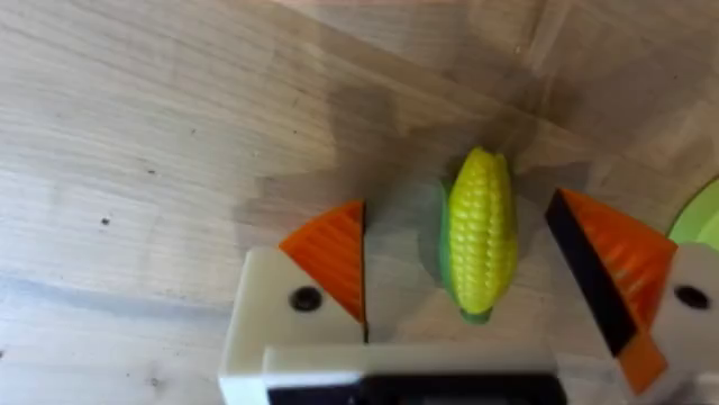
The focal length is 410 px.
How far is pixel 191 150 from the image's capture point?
0.168m

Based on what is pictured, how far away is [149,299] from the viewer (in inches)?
7.51

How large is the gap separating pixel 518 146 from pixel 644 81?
71mm

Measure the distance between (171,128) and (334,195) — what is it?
2.90 inches

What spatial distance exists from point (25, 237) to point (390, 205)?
15.6 centimetres

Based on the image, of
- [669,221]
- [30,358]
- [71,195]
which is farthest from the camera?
[669,221]

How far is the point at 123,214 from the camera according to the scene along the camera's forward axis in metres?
0.173

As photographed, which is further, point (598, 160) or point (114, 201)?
point (598, 160)

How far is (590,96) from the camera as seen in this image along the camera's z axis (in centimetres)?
19.9

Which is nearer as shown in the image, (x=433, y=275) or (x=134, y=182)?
(x=134, y=182)

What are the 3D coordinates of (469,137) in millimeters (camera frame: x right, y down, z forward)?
(53, -32, 194)

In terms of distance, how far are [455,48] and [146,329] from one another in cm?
19.2

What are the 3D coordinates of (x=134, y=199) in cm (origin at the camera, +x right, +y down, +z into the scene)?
(-9.3, -0.3, 17.1)

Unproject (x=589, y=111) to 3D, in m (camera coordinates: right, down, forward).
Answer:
(0.115, -0.047, 0.202)

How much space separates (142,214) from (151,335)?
0.212 ft

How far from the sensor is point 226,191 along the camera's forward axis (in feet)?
0.586

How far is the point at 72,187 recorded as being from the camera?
16.4 centimetres

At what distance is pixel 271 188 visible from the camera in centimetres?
18.3

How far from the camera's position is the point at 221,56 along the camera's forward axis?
6.19 inches

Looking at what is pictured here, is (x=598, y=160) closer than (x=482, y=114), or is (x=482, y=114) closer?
(x=482, y=114)

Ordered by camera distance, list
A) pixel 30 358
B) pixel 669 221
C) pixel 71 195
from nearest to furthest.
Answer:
1. pixel 71 195
2. pixel 30 358
3. pixel 669 221

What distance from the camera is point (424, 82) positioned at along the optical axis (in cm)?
17.9
